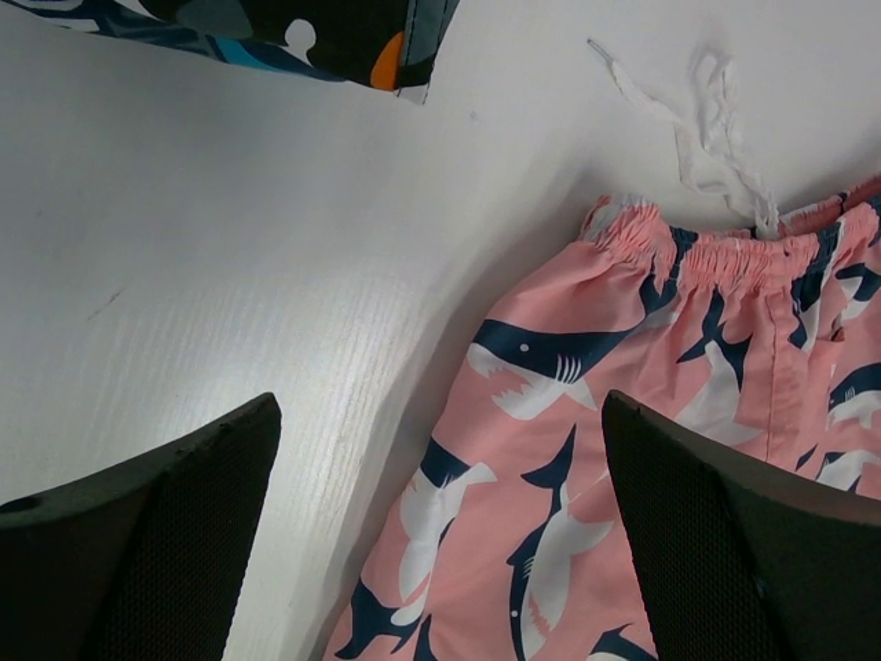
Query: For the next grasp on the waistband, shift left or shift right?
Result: right
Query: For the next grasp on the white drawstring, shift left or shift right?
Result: right
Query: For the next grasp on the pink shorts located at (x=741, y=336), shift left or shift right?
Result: right
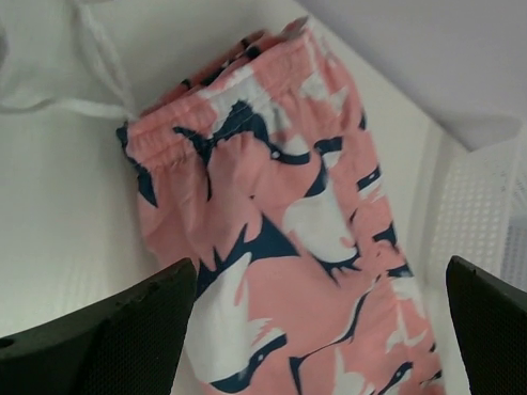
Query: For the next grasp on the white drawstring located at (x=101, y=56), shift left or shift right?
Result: left
